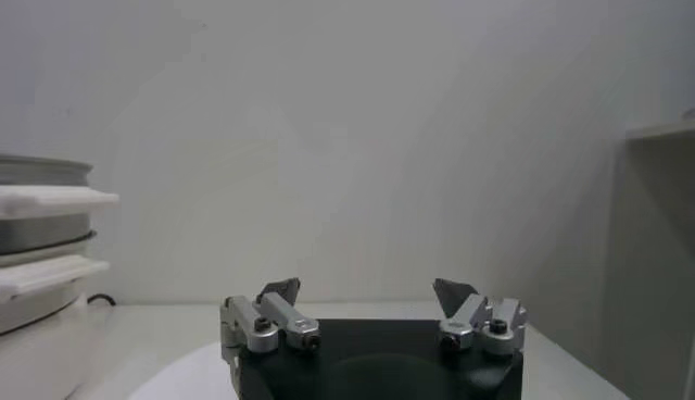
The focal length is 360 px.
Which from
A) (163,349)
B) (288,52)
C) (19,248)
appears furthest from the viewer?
(288,52)

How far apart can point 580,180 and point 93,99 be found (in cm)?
83.6

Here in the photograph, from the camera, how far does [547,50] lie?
59.1 cm

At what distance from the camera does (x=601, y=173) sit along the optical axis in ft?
2.004

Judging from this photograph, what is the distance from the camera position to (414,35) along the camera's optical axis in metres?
0.584

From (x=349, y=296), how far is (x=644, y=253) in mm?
527

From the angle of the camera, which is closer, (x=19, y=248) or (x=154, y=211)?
(x=19, y=248)

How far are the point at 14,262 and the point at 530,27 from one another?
0.722 metres

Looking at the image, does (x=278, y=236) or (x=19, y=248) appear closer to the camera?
(x=19, y=248)

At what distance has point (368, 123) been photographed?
1.951ft

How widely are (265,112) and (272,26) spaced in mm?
140

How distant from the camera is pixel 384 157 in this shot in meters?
0.599

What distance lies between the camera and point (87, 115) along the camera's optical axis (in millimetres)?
587

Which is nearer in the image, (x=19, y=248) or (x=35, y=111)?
(x=19, y=248)

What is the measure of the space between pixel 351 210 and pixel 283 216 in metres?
0.114

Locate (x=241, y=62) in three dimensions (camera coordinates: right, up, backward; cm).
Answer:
(-18.2, 22.9, -58.5)

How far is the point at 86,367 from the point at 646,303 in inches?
32.95

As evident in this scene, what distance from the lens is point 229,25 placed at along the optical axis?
58.1cm

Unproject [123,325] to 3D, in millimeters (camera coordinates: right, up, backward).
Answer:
(-331, -179, -511)

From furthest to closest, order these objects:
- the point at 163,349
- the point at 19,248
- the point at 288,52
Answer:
the point at 288,52 → the point at 163,349 → the point at 19,248

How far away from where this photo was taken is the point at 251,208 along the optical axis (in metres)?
0.601

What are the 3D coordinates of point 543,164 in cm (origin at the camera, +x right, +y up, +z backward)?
(33.0, 6.3, -60.7)

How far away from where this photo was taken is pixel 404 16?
582mm
